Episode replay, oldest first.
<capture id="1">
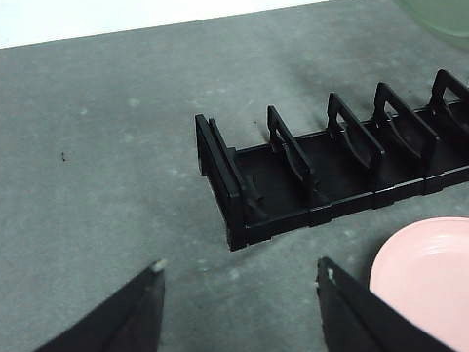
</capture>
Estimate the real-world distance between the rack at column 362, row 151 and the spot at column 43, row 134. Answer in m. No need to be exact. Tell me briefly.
The distance is about 0.38 m.
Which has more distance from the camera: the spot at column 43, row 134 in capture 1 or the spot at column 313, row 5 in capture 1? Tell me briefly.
The spot at column 313, row 5 in capture 1 is further.
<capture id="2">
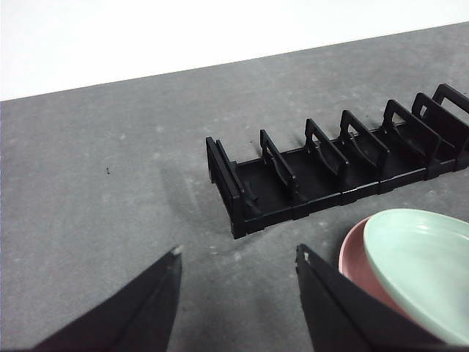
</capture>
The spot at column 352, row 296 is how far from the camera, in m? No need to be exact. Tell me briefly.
About 0.08 m.
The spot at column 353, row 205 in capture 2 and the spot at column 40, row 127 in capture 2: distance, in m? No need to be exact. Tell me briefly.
I'd say 0.55 m.
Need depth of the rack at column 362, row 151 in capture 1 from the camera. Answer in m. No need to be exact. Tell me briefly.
0.46 m, roughly.
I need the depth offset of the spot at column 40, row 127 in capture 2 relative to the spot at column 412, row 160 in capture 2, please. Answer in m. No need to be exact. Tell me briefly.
The spot at column 40, row 127 in capture 2 is 0.10 m farther back.
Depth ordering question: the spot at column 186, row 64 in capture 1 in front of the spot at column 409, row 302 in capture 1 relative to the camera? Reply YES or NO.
NO
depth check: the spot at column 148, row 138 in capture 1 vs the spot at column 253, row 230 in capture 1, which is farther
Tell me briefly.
My answer is the spot at column 148, row 138 in capture 1.
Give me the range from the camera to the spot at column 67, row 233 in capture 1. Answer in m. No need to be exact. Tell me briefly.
Maybe 0.44 m.
